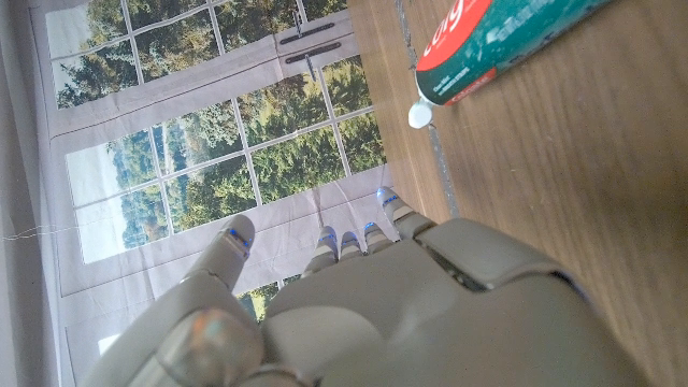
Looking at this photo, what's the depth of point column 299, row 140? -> I'd say 0.521m.
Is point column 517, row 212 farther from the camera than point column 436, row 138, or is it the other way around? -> The farther one is point column 436, row 138.
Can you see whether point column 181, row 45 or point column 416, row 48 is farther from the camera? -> Point column 181, row 45, I'd say.
